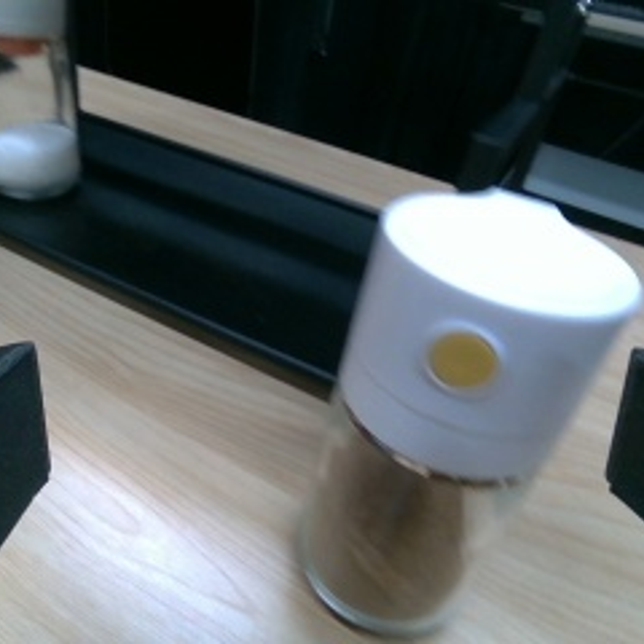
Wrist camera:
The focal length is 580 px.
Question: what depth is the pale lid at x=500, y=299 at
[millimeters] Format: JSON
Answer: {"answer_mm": 114}

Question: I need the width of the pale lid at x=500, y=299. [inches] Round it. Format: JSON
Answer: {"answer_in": 2}

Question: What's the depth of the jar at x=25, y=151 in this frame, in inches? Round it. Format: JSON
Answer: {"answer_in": 14}

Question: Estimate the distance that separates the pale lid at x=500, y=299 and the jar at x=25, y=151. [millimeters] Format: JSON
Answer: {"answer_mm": 336}

